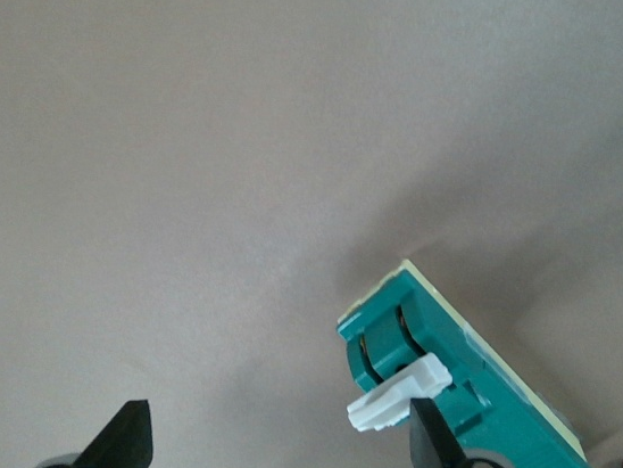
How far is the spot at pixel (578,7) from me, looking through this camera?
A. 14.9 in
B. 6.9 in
B
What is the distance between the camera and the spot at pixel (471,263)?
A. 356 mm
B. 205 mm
B
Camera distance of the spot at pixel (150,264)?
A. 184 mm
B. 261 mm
B
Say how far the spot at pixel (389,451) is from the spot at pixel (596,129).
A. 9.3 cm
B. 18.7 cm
B
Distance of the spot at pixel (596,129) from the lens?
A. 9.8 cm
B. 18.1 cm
B
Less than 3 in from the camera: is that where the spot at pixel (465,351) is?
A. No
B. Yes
A
